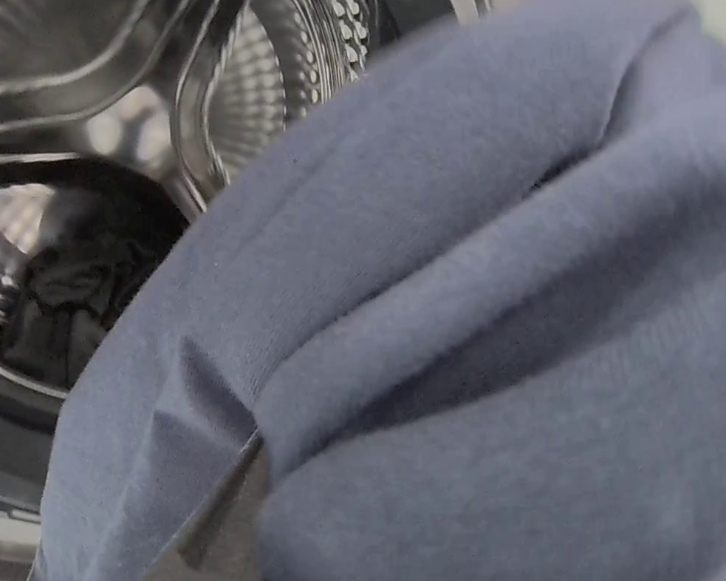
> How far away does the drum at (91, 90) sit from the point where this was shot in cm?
It's 26.5 centimeters away.
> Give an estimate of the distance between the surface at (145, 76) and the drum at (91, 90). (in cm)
It's about 5.4 centimeters.
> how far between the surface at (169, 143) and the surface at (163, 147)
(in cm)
My estimate is 0.7 centimeters.
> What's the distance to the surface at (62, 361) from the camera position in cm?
Close to 24.1 centimeters.
